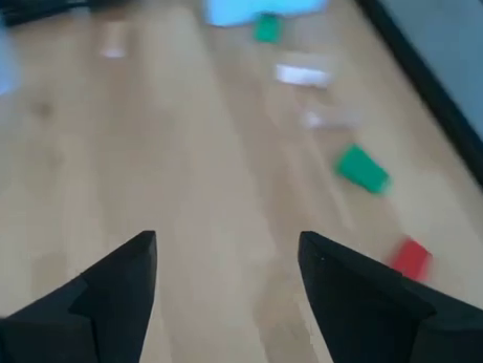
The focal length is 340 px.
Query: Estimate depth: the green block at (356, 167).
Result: About 39.4 centimeters.
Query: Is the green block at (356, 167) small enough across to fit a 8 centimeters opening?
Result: Yes
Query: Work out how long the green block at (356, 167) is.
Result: I'd put the green block at (356, 167) at 6.4 centimeters.
